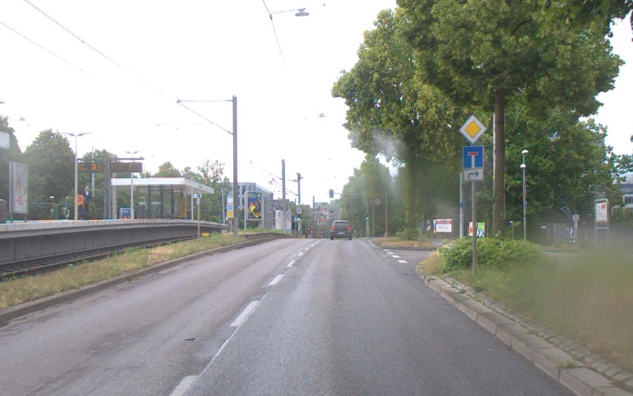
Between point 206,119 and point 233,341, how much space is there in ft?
112

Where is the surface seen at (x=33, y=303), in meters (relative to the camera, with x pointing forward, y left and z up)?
(12.45, 4.43, -1.57)

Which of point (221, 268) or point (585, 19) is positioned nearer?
point (585, 19)

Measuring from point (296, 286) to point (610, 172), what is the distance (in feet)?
176

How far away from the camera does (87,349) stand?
8.70 metres

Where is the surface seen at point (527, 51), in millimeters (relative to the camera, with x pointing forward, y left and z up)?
(15691, -4235, 2797)

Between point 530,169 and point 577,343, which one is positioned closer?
point 577,343

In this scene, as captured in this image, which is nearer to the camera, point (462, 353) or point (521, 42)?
point (462, 353)

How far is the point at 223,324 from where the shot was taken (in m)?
10.5

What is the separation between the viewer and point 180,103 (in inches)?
1678

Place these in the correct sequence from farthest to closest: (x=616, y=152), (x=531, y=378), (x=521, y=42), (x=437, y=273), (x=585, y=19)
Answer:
1. (x=616, y=152)
2. (x=437, y=273)
3. (x=521, y=42)
4. (x=585, y=19)
5. (x=531, y=378)

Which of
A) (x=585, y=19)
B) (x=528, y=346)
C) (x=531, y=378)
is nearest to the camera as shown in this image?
(x=531, y=378)

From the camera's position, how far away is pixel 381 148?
38342mm

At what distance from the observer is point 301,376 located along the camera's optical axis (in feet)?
23.7

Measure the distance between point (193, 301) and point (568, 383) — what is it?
784cm

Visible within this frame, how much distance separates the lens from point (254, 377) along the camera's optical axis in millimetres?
7077

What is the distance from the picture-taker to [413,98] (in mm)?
36945

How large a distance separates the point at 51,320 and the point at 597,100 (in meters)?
13.1

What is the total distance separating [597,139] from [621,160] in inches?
109

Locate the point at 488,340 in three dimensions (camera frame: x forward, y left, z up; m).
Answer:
(9.44, -2.08, -1.65)

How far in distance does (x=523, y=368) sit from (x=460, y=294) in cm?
564

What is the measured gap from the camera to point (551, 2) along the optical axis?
873 centimetres

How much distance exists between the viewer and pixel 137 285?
666 inches
